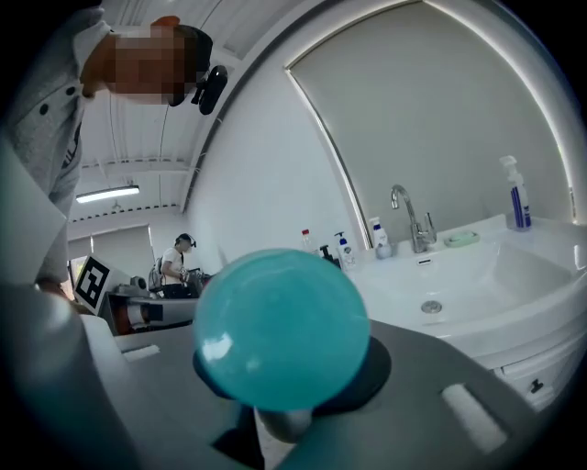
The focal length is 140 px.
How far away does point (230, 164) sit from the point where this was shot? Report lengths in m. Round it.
Point (230, 164) sits about 1.26 m away.
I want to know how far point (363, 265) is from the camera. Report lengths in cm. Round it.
52 cm from the camera.
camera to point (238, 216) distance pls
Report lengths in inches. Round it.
Its depth is about 50 in.
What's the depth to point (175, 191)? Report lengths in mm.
The camera is 2354 mm from point (175, 191).
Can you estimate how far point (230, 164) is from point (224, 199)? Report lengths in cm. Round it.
About 39 cm apart.
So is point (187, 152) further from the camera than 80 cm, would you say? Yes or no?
yes
